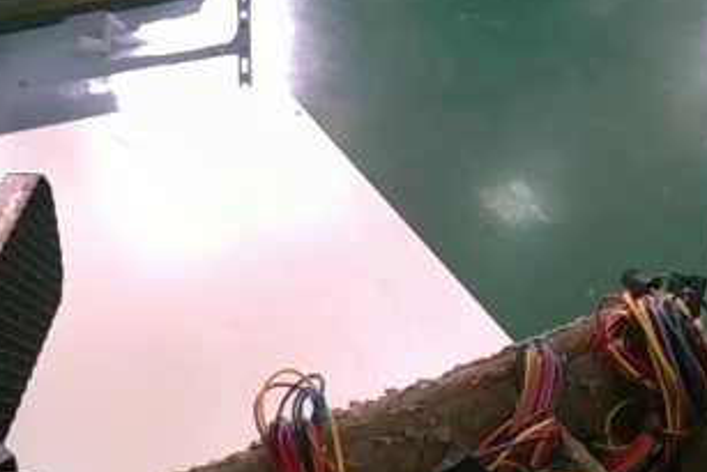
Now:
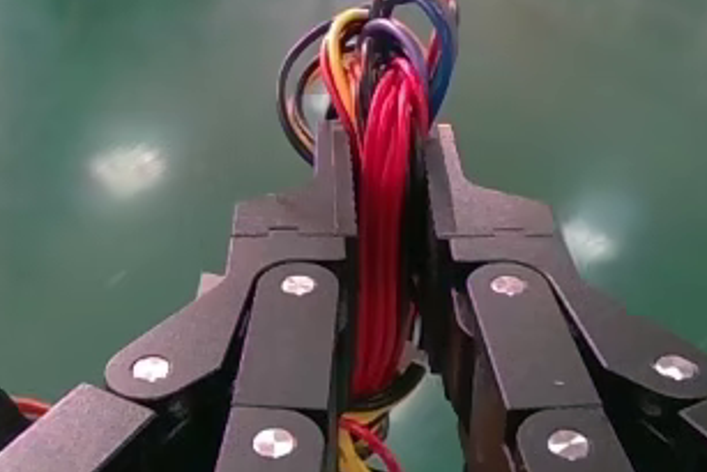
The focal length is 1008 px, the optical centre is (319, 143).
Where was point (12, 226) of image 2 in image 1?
[485, 234]
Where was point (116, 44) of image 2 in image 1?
[565, 67]
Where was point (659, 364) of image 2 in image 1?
on the gripper
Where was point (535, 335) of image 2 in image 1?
on the gripper
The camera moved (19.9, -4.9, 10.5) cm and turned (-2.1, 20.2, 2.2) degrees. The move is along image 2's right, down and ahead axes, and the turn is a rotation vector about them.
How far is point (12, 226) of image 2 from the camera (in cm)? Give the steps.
Same point in image 1: (485, 234)
Lens distortion: small
Corrected for the turn = (485, 234) rotated by (2.1, -20.2, -2.2) degrees = (129, 197)
Shift in x = 129 − 12 = 117 px
Pixels from centre = 129 − 319 = -190 px
Depth = (focal length × move right − pixels from centre × move ahead) / shift = (1008 × 19.9 − (-190) × 10.5) / 117 = (20059.2 − (-1995)) / 117 = 22054.2 / 117 = 188.5 cm
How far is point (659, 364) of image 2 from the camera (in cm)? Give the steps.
Same point in image 1: it moves with the camera, so can't triangulate
Estimated depth ≈ 10.2 cm
